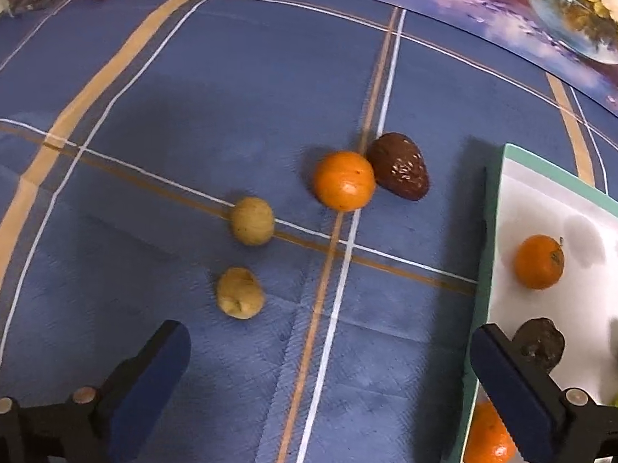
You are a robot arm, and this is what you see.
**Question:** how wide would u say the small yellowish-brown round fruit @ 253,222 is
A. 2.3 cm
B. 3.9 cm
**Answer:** A.

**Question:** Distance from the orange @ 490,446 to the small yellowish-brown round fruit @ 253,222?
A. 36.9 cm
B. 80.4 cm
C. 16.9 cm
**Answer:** C.

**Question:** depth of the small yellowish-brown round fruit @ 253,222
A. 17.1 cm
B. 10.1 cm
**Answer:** A.

